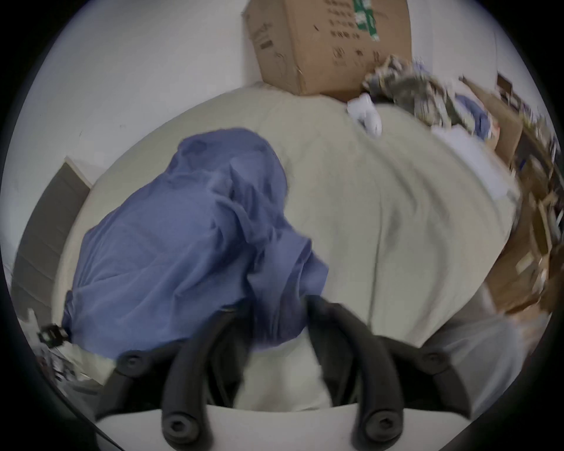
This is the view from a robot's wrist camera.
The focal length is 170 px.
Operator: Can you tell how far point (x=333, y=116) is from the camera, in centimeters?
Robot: Around 30.0 centimeters.
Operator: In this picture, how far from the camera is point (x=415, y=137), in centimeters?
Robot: Around 23.2 centimeters.
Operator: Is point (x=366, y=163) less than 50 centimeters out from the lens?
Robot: Yep.
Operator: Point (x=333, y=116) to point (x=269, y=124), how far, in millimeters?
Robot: Around 140 millimeters.
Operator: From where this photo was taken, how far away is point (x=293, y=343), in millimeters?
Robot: Around 150 millimeters.
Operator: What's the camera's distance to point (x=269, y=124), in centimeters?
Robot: Around 31.1 centimeters.
